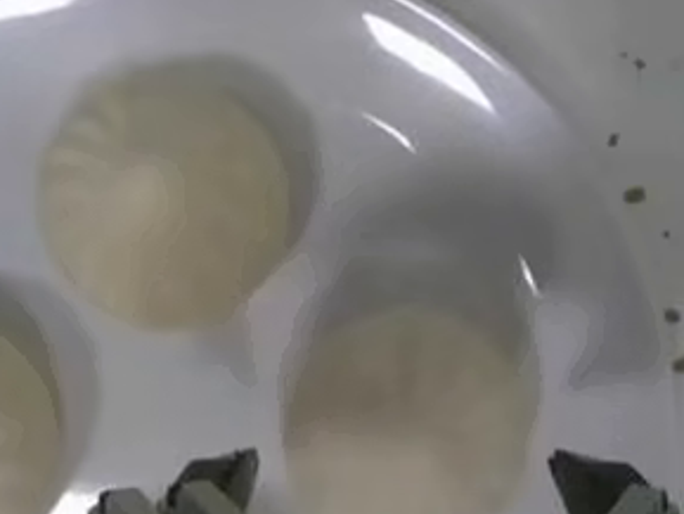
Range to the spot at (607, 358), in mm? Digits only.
266

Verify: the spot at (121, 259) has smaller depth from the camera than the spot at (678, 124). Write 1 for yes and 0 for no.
1

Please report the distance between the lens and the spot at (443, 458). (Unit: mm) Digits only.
265

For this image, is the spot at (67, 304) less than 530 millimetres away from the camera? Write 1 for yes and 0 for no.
1

